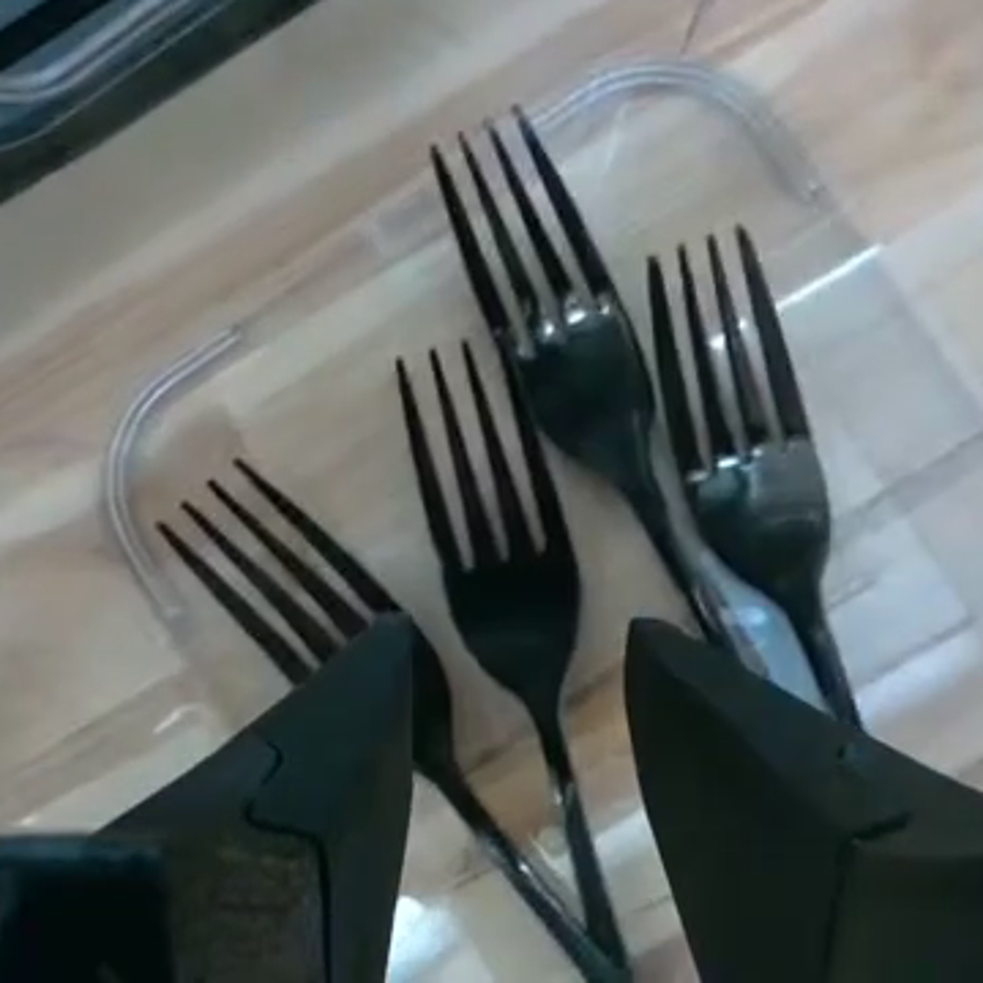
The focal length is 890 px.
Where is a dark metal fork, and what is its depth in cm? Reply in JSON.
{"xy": [752, 465], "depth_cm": 15.6}
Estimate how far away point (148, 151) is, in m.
0.168
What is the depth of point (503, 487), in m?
0.160
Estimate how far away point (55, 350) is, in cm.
16.9
